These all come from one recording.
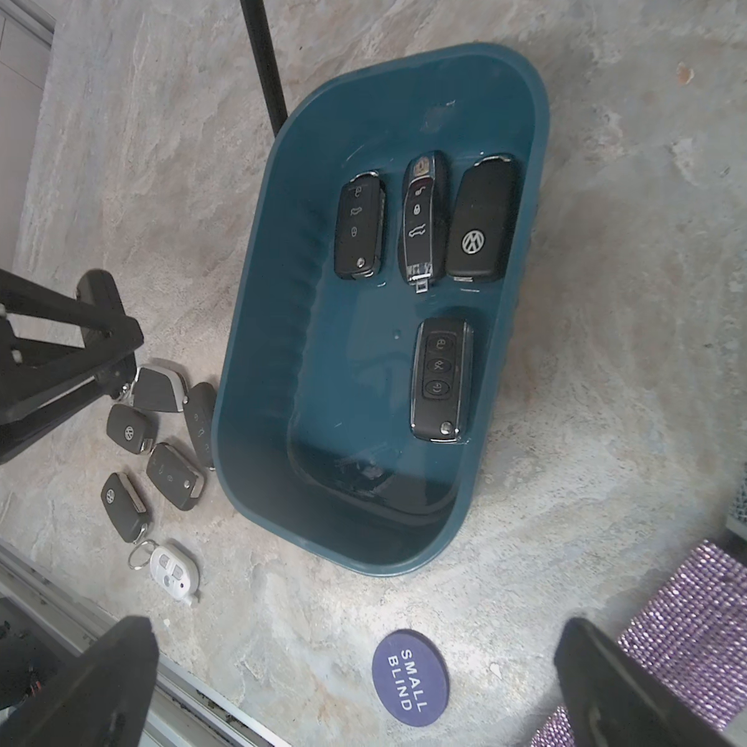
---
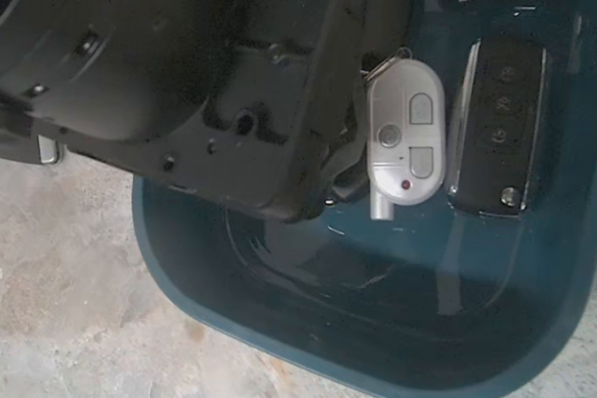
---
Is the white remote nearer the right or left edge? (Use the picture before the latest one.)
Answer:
Left.
